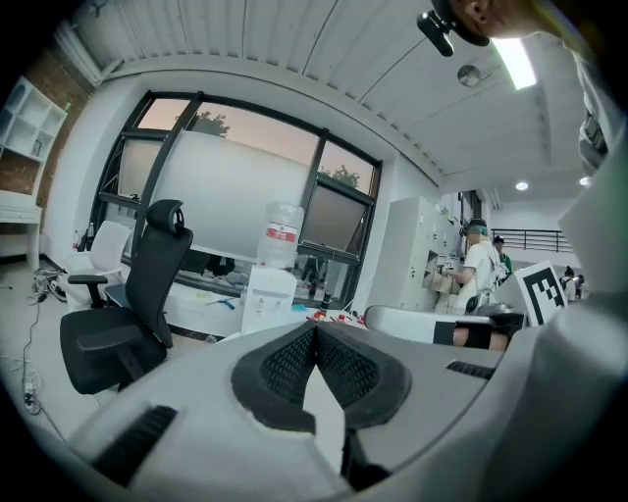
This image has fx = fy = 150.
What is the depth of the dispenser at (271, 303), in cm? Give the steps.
Actual size: about 30.7 cm
Endpoints: (244, 298), (291, 307)
Apparent size = sqrt((291 - 244)^2 + (307 - 298)^2) = 48 px
Distance from the camera = focal length * actual size / apparent size = 150 * 30.7 / 48 = 95.9 cm
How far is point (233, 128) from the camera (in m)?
1.311
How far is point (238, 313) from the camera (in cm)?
114.9
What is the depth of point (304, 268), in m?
1.806
